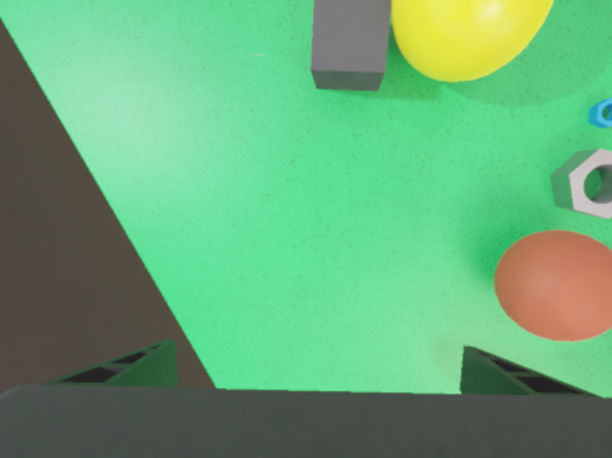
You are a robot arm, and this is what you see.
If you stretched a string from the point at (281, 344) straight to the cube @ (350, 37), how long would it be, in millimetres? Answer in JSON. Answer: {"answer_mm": 182}
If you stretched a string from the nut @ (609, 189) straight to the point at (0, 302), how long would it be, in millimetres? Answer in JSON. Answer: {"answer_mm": 473}
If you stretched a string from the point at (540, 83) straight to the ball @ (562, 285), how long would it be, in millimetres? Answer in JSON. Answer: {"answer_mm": 112}
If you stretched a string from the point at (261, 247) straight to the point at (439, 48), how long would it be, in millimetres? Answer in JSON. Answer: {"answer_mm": 141}
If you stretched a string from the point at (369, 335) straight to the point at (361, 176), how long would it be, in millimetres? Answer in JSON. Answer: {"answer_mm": 102}
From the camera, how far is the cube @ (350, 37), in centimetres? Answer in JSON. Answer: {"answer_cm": 15.8}
